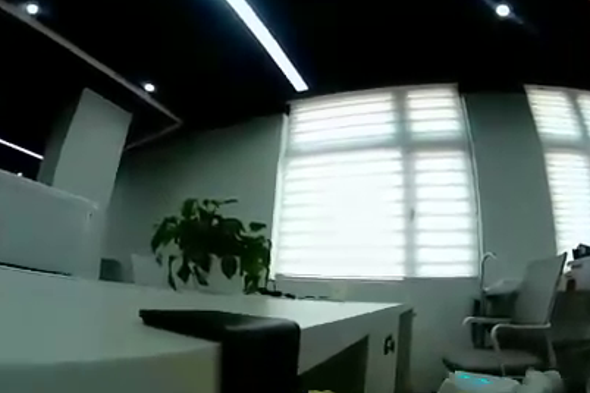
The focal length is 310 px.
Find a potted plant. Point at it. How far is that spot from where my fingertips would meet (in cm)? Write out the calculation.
Where the fingertips would meet: pixel (294, 361), depth: about 12.4 cm
Potted plant: pixel (200, 236), depth: about 96.5 cm
Forward = object depth - fingertip depth = 96.5 - 12.4 = 84.1 cm
Right of the fingertips: about -32.1 cm
Down from the fingertips: about -6.7 cm
Distance = sqrt(forward^2 + right^2 + down^2) = sqrt(84.1^2 + (-32.1)^2 + (-6.7)^2) = 90.3 cm
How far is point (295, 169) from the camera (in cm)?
294.7
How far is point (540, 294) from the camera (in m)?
1.142
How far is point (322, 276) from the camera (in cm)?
261.4
